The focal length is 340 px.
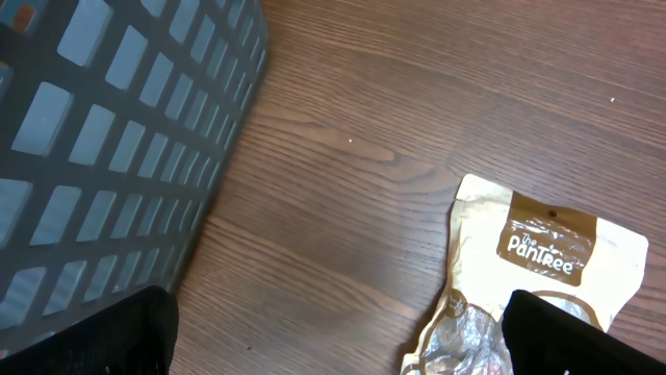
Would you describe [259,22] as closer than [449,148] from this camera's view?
Yes

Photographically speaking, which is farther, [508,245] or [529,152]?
[529,152]

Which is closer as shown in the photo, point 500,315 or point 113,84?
point 113,84

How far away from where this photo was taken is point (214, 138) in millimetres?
258

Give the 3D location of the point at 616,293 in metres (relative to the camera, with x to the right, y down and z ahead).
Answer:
(0.227, 0.084, 0.268)

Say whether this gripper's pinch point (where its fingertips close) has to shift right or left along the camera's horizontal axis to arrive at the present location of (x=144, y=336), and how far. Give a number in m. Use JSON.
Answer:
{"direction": "left", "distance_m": 0.046}

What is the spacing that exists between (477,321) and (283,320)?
167mm

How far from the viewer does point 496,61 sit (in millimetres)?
319

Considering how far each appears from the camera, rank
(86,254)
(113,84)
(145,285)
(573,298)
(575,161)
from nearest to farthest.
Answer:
(113,84)
(86,254)
(145,285)
(573,298)
(575,161)

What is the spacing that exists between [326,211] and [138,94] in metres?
0.191

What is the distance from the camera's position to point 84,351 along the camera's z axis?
0.065 metres

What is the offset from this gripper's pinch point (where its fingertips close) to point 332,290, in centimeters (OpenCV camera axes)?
(-0.1, 5.9, 21.4)

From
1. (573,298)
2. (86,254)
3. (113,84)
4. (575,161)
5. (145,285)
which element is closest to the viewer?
(113,84)

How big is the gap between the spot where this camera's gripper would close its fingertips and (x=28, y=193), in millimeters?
120

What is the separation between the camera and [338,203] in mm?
318

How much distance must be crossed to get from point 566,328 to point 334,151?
0.266 m

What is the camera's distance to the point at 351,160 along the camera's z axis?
1.054 feet

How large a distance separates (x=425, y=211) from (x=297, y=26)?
0.225 m

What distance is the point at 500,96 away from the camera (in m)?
0.315

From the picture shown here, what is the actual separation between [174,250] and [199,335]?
0.107m

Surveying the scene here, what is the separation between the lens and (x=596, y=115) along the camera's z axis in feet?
0.997

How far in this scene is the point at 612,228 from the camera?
0.281 meters

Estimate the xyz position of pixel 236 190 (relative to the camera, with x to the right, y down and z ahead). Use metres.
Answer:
(-0.095, 0.002, 0.329)

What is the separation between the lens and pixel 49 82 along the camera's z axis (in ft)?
0.385

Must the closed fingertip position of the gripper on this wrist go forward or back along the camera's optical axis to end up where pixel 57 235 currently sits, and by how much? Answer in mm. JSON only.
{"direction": "forward", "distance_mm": 49}

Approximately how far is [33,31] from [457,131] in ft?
0.970

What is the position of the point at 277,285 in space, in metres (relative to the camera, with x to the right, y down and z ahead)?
(-0.053, 0.091, 0.315)
